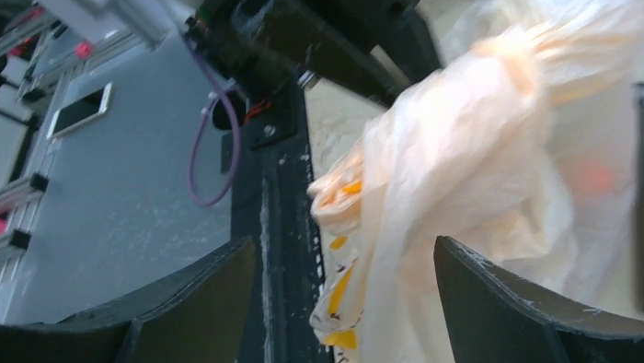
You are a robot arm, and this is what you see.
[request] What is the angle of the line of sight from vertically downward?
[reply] 39°
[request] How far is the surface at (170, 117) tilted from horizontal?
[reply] 0°
